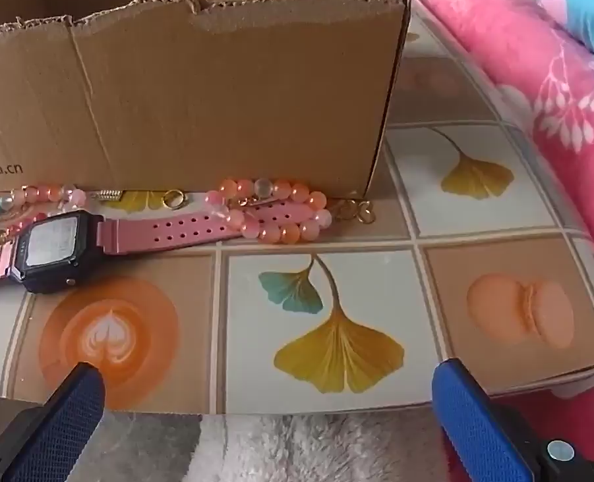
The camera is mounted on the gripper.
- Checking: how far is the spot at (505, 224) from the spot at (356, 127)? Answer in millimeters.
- The distance is about 102 mm.
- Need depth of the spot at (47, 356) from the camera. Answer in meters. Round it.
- The spot at (47, 356) sits about 0.15 m away.
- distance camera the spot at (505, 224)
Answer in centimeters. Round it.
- 21 cm from the camera.
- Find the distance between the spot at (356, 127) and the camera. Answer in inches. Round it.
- Estimated at 7 in.
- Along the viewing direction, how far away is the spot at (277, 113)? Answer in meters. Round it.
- I'd say 0.17 m.
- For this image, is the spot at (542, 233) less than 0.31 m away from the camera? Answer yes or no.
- yes
